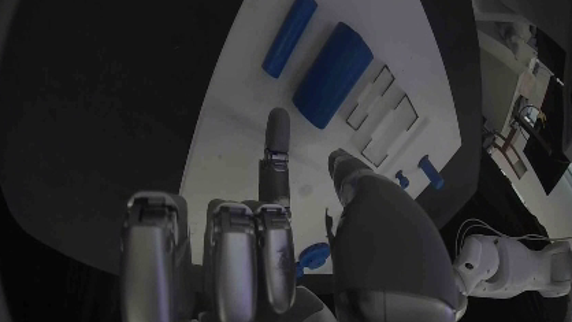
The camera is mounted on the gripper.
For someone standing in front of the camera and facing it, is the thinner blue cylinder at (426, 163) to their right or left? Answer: left
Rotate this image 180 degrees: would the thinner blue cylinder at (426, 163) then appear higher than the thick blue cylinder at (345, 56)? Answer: yes
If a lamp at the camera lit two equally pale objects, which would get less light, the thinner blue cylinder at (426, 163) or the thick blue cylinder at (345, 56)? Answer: the thinner blue cylinder
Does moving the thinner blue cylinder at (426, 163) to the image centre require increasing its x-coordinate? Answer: no
